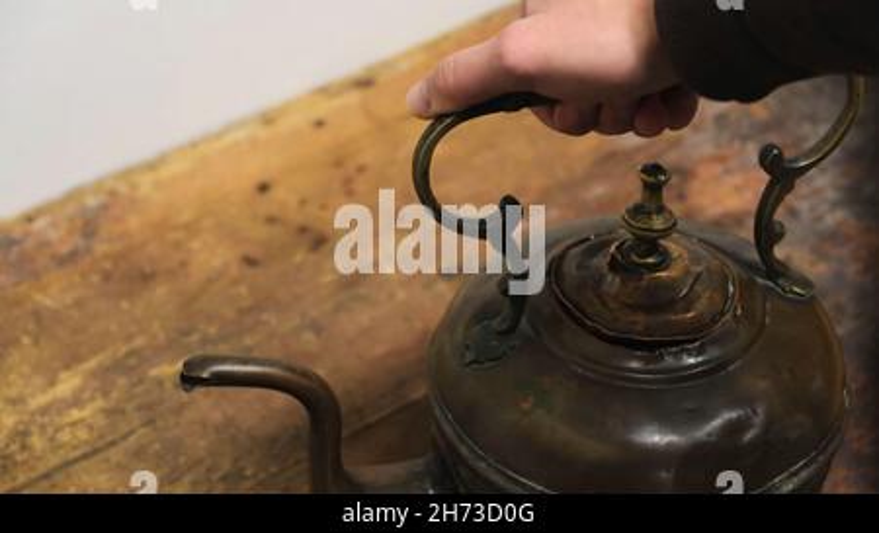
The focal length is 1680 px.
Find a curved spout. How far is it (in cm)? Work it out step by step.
Position in the image: (292, 387)
Opposite edges: (196, 356), (356, 485)
Apparent size = sqrt((356 - 196)^2 + (485 - 356)^2) = 206 px
Physical size: about 10.3 cm
Depth = focal length * physical size / apparent size = 1680 * 10.3 / 206 = 84.0 cm
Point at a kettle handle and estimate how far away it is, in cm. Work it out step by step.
Position in the image: (477, 223)
Opposite edges: (463, 110), (495, 360)
Apparent size = sqrt((495 - 463)^2 + (360 - 110)^2) = 252 px
Physical size: about 12.4 cm
Depth = focal length * physical size / apparent size = 1680 * 12.4 / 252 = 82.7 cm
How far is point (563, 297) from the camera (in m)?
0.867
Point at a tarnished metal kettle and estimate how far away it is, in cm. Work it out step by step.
Position in the image: (614, 360)
Opposite edges: (186, 383), (825, 325)
Apparent size = sqrt((825 - 186)^2 + (383 - 325)^2) = 642 px
Physical size: about 32.6 cm
Depth = focal length * physical size / apparent size = 1680 * 32.6 / 642 = 85.3 cm
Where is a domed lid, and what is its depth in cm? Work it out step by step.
Position in the image: (645, 276)
Opposite edges: (553, 264), (733, 287)
Apparent size = sqrt((733 - 553)^2 + (287 - 264)^2) = 181 px
Physical size: about 9.3 cm
Depth = focal length * physical size / apparent size = 1680 * 9.3 / 181 = 86.3 cm
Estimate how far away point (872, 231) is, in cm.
118.0
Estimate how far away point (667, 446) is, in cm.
82.9
